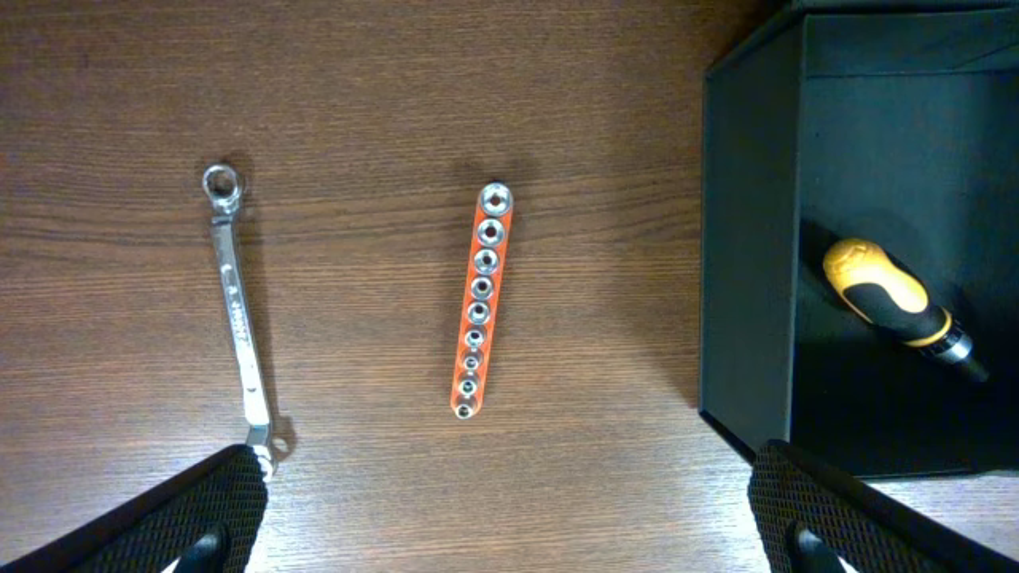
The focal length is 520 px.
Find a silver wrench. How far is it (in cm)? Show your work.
Location: (220, 180)
Endpoints: (219, 165), (271, 476)
Apparent size = sqrt((271 - 219)^2 + (476 - 165)^2) = 315 px
Physical size ≈ 16.6 cm
Depth = focal length * physical size / apparent size = 520 * 16.6 / 315 = 27.4 cm
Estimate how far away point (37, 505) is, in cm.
28.3
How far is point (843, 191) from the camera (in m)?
0.269
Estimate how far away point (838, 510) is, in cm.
7.1
